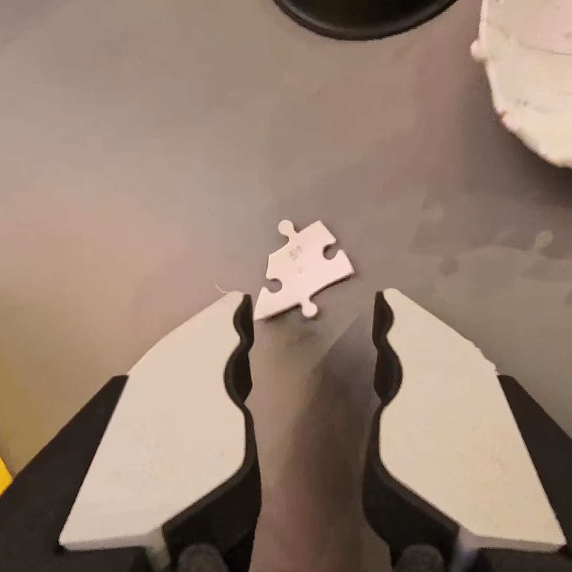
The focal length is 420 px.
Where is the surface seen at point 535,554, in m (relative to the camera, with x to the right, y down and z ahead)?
(0.035, 0.038, 0.054)

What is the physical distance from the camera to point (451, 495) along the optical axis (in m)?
0.06

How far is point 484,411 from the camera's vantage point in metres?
0.08

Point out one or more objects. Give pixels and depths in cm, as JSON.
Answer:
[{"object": "table", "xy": [82, 151], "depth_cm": 19.0}]

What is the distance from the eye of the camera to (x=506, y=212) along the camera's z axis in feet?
0.47

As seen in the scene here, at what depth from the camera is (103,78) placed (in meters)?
0.19

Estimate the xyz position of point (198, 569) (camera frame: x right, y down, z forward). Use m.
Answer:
(-0.012, 0.039, 0.054)

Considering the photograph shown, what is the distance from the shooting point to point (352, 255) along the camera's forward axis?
15.6 cm

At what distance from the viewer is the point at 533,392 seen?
13.3cm

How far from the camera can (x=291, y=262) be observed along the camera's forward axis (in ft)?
0.52

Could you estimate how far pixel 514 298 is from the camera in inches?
5.49
